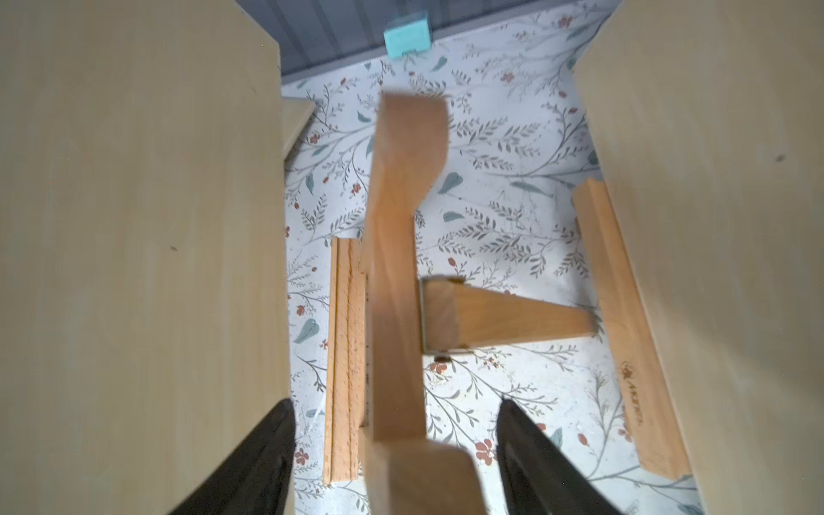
On the wrist cam picture, the teal block at <404, 38> is away from where the fingers aim, vertically, by 153 mm up.
The forward distance from the fingertips along the gripper's axis to the teal block at <404, 38> is 387 mm.
From the end effector fingertips to the large pale plywood board at <699, 77> it is 237 mm.
